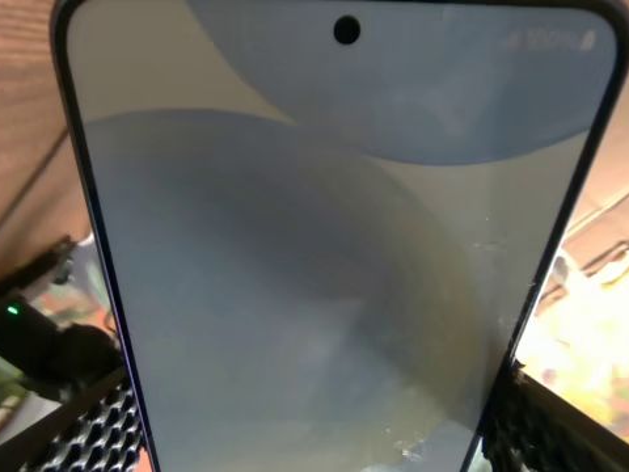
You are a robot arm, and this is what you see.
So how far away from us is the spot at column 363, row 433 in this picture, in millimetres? Around 94 millimetres.
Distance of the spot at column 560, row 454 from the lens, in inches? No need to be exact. I'd say 3 inches.
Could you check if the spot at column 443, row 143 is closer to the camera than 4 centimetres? No
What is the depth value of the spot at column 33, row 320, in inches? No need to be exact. About 19 inches.
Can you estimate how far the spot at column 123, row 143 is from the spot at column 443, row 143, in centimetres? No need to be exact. The distance is about 5 centimetres.
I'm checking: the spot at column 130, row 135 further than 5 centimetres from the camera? Yes
